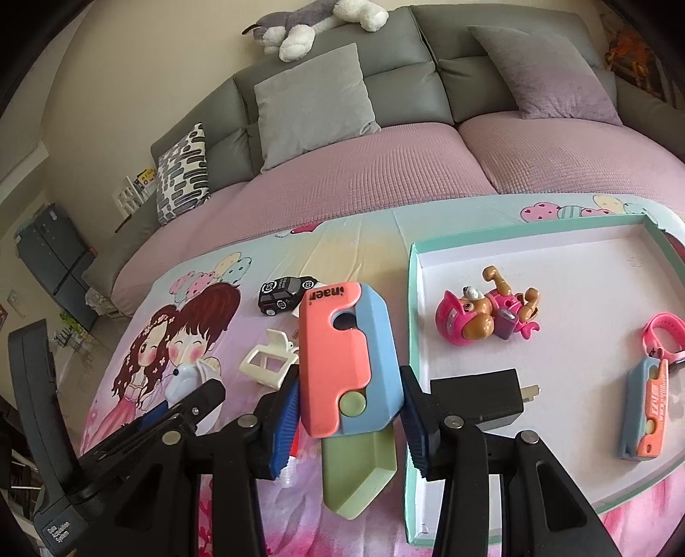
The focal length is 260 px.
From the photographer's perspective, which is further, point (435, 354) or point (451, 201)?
point (451, 201)

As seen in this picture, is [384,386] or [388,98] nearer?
[384,386]

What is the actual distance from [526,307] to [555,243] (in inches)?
4.15

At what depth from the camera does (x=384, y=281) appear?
254 millimetres

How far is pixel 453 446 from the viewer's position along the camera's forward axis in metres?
0.067

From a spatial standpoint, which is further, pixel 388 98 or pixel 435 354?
pixel 388 98

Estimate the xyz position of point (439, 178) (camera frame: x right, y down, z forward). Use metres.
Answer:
(0.151, -0.204, 0.381)

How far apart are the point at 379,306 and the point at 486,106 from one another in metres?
0.871

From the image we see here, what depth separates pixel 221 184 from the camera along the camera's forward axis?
0.978 meters

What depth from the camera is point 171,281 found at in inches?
18.49

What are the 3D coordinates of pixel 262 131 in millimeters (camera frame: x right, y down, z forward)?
(-285, -576, 717)

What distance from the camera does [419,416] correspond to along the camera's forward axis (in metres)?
0.079

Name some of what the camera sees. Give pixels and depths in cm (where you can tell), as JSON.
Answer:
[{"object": "black charger", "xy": [475, 399], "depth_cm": 12.0}, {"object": "teal-rimmed white tray", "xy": [413, 300], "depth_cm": 19.6}, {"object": "pink watch", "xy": [664, 334]}, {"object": "pink pup toy", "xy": [484, 319], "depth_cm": 15.2}]

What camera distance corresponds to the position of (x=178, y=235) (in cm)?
79.1

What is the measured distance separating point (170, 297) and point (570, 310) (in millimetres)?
578

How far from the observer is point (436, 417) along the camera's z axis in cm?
7.8

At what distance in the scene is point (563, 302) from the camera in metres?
0.162

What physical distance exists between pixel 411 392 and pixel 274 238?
1.212 ft
